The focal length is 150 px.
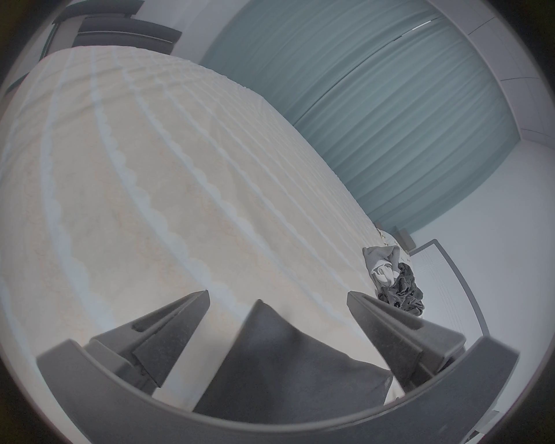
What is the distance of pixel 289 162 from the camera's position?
1.426ft

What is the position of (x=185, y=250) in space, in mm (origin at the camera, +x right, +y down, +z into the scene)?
(-78, 25, 116)

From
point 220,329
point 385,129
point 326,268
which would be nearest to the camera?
point 220,329

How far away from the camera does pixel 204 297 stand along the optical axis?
0.285ft

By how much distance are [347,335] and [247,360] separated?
19.0 centimetres

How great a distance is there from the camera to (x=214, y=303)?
0.11 m

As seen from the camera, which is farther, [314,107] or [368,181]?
[368,181]

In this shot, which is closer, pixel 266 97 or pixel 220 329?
pixel 220 329

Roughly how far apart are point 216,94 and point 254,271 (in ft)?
1.78

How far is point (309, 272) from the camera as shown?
0.710 ft

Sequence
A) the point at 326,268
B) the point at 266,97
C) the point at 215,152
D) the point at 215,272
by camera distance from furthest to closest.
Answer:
the point at 266,97 > the point at 326,268 > the point at 215,152 > the point at 215,272

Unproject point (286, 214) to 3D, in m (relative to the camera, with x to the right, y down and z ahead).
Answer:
(0.017, -0.014, 0.259)

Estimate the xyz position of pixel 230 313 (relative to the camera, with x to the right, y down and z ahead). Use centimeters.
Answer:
(-3.9, 7.7, 11.3)

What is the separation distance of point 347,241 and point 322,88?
57.48 inches

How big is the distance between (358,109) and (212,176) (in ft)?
5.03

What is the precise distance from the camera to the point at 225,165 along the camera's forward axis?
21.5 centimetres

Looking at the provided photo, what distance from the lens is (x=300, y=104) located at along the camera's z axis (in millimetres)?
1210

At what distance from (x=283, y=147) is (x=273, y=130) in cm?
12.3

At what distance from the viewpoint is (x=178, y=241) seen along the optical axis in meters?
0.12

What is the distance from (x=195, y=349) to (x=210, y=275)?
0.06 m

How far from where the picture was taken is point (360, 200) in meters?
1.43

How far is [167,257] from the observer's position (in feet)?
0.34
